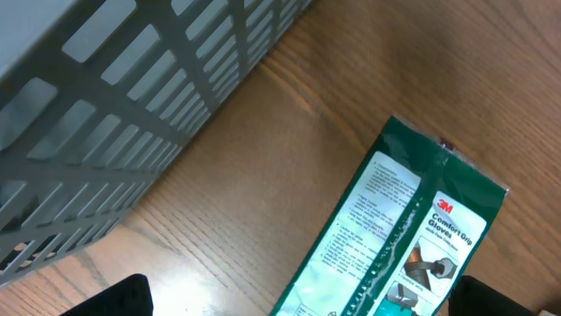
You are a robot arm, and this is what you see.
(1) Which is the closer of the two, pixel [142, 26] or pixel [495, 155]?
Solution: pixel [142, 26]
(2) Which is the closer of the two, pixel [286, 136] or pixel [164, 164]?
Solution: pixel [164, 164]
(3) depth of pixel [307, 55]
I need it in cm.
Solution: 35.6
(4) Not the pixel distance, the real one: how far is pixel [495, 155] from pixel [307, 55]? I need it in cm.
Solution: 21.7
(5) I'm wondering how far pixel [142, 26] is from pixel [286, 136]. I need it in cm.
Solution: 22.7
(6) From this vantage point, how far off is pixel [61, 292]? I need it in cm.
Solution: 32.5
